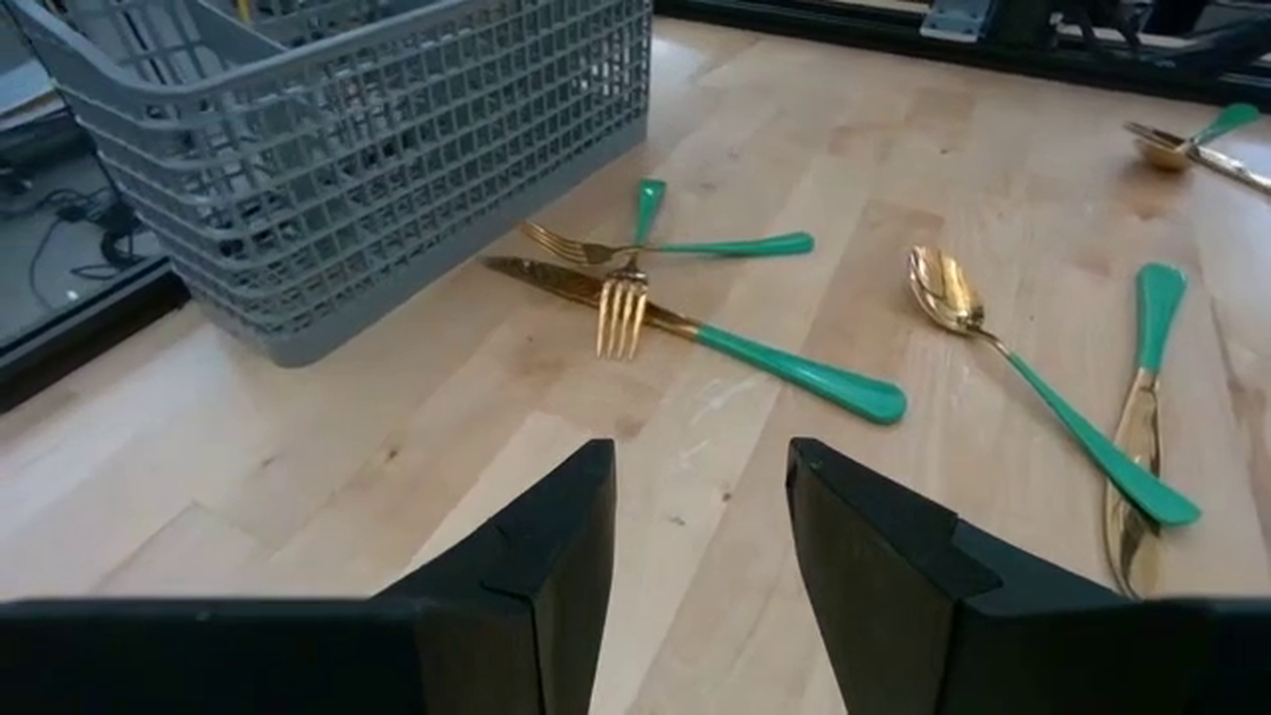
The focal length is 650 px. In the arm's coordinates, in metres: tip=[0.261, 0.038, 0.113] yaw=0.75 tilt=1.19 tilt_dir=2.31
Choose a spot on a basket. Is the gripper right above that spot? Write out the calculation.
Basket: at (378, 138)
Going straight down, the gripper lands: below the picture
Error right in the picture ≈ -0.127 m
Error up in the picture ≈ 0.210 m
Picture right, in the arm's axes = (cos(yaw), sin(yaw)) = (cos(0.75), sin(0.75)) = (0.732, 0.682)
Picture up, in the arm's axes = (-sin(yaw), cos(yaw)) = (-0.682, 0.732)
Move = error right × picture right + error up × picture up = -0.127 × (0.732, 0.682) + 0.210 × (-0.682, 0.732) = (-0.236, 0.067) m
Goal = tip + move = (0.261, 0.038) + (-0.236, 0.067) = (0.025, 0.105) m
Length of the move = √((-0.236)² + 0.067²) = 0.245 m
Lined up (within 0.02 m)? 0.245 ≥ 0.02, so no
